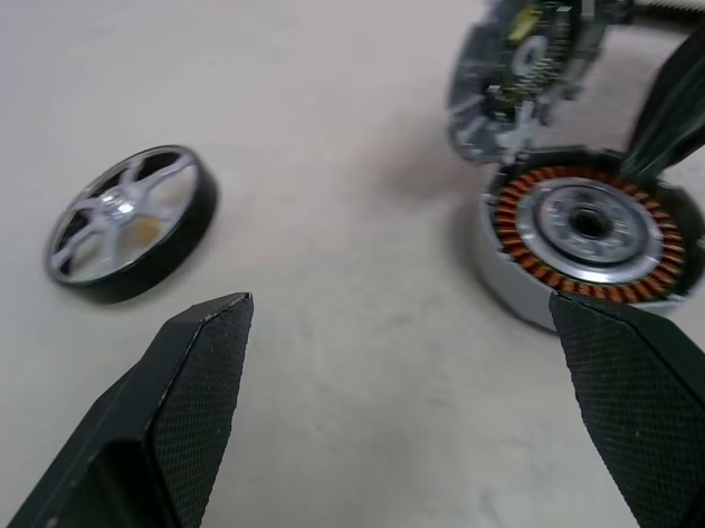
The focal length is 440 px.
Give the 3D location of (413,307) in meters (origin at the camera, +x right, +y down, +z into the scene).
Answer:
(0.025, 0.018, 0.186)

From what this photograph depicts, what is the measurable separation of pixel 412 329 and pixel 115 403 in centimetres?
13.3

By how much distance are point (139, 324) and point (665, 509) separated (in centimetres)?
18.7

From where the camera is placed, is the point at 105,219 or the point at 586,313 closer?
the point at 586,313

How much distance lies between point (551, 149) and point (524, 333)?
8.7cm

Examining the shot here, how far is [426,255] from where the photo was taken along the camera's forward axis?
0.200 meters

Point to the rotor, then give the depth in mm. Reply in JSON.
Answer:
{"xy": [132, 223], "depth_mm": 207}

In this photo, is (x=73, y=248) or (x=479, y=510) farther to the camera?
(x=73, y=248)

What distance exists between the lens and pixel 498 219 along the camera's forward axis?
0.186 meters

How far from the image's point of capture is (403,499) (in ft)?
0.464

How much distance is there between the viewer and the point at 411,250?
20.2cm

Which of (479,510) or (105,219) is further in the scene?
(105,219)

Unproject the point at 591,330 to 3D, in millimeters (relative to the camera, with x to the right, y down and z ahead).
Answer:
(47, 13, 86)

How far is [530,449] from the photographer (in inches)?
5.95

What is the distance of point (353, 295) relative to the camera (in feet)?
0.625

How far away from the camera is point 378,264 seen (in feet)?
0.651

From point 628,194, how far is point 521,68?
0.077 m

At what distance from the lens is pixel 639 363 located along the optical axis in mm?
72
